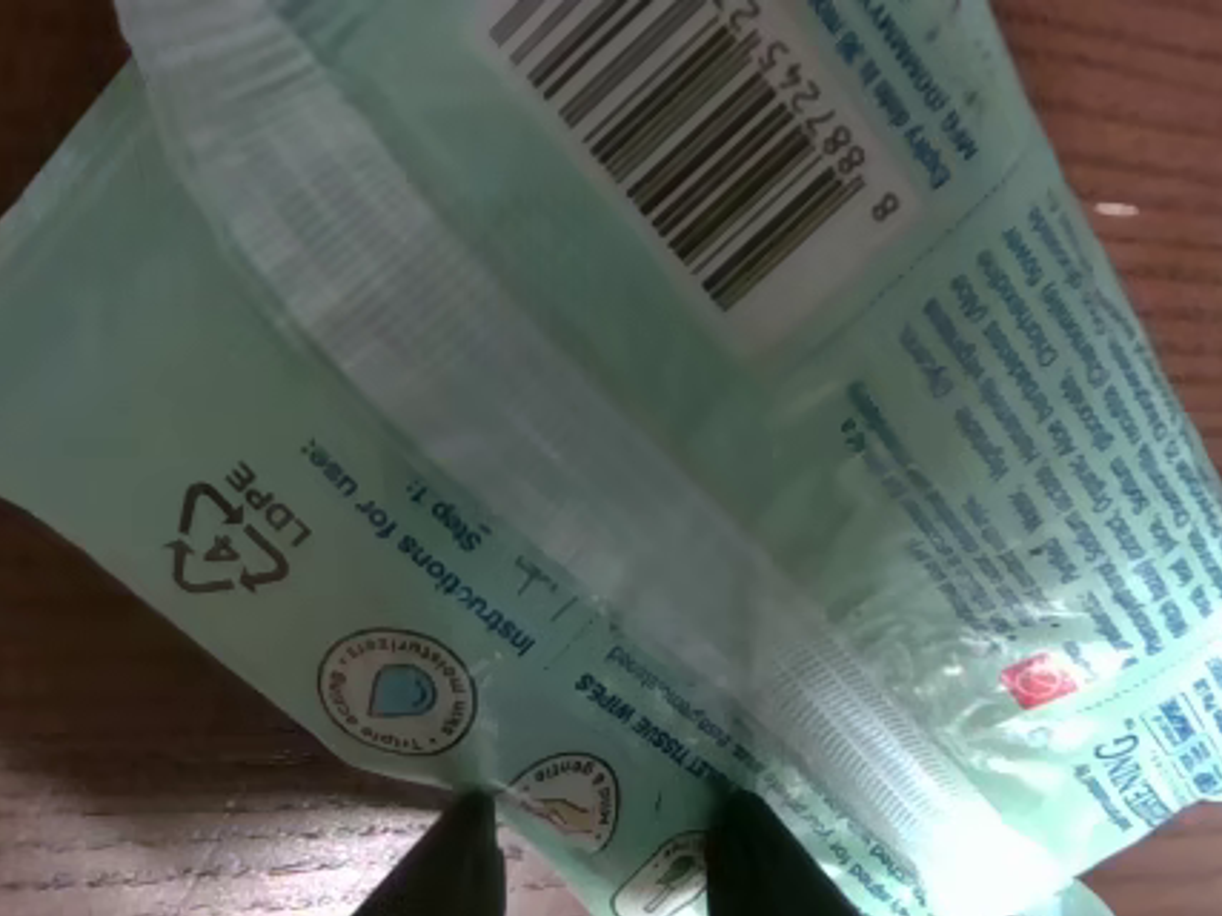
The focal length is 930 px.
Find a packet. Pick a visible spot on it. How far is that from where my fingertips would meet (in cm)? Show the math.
Where the fingertips would meet: at (586, 846), depth ≈ 9.5 cm
Packet: at (636, 456), depth ≈ 9.2 cm
Ahead = object depth - fingertip depth = 9.2 - 9.5 = -0.3 cm
Right of the fingertips ≈ 0.5 cm
Down from the fingertips ≈ -4.0 cm
Straight-line distance = sqrt(ahead^2 + right^2 + down^2) = sqrt((-0.3)^2 + 0.5^2 + (-4.0)^2) = 4.0 cm
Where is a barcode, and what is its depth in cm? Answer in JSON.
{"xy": [693, 101], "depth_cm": 8.2}
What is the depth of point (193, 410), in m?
0.08
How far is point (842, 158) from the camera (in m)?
0.09
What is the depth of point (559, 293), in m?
0.09
